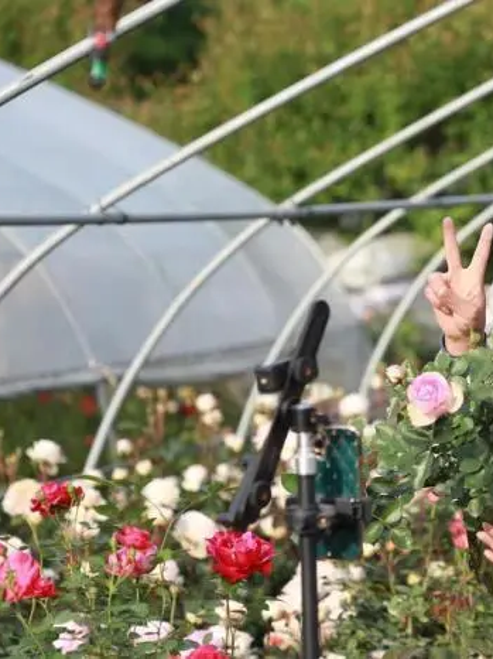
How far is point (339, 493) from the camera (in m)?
3.369
